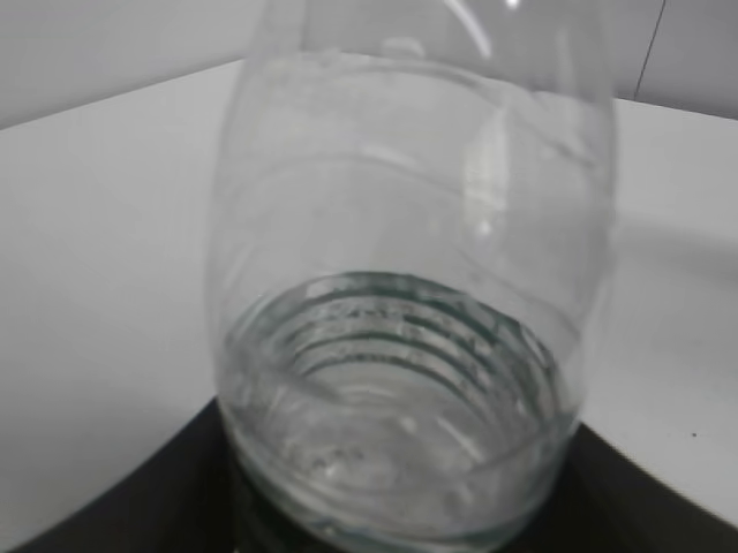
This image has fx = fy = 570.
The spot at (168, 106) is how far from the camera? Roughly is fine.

Roughly 0.44 m.

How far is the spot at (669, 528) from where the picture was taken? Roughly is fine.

Estimated at 0.07 m.

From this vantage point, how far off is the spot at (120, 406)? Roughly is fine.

0.19 m or so.

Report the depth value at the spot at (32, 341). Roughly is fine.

The spot at (32, 341) sits about 0.21 m away.

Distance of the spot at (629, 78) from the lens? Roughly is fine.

Close to 0.55 m.

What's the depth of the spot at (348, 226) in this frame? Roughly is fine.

Roughly 0.29 m.

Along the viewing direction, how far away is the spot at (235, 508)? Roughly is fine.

0.10 m, roughly.

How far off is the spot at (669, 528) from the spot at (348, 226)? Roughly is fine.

0.23 m or so.

